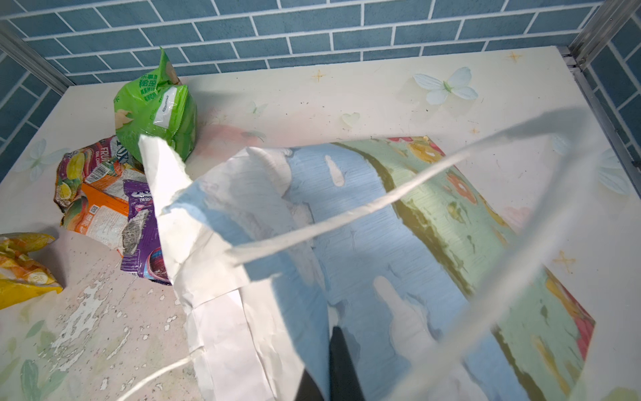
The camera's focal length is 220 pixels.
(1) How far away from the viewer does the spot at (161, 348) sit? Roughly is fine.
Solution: Somewhere near 12 in.
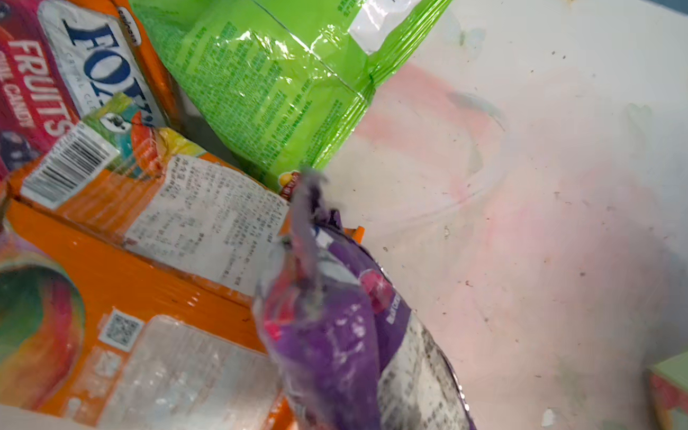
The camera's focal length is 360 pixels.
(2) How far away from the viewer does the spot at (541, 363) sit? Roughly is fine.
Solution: Somewhere near 9 in.
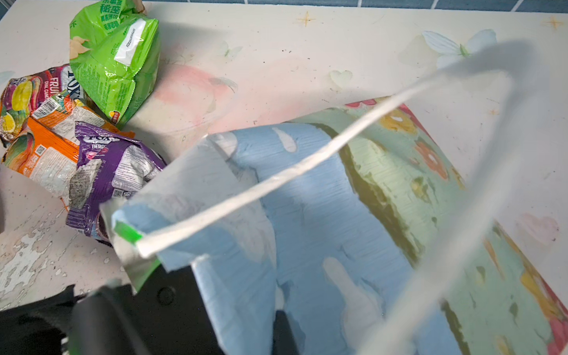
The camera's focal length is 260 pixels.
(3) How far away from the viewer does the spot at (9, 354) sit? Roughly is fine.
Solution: Somewhere near 4 in.
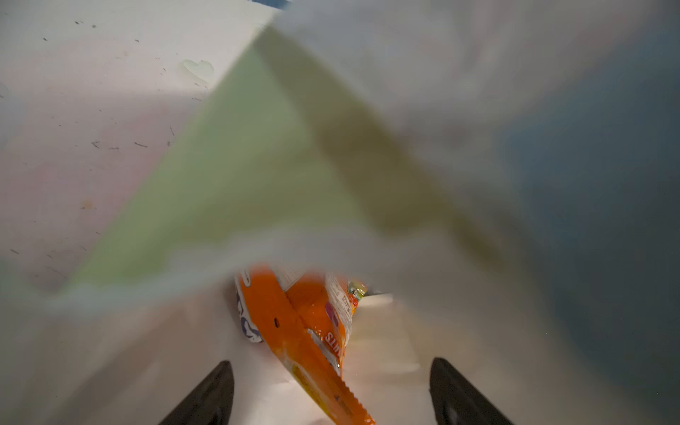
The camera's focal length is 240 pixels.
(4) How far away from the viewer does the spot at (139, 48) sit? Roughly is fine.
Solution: Somewhere near 10 in.
